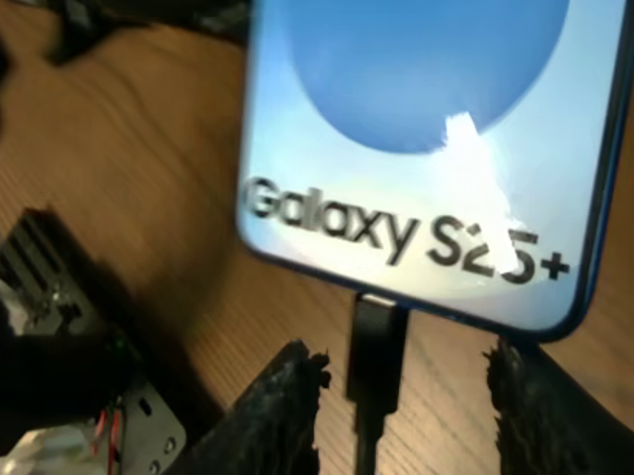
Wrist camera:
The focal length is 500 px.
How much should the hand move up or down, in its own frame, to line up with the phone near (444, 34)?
Up: 6.1 centimeters

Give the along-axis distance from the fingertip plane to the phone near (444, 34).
1.5 centimeters

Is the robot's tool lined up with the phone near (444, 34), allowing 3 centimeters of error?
No

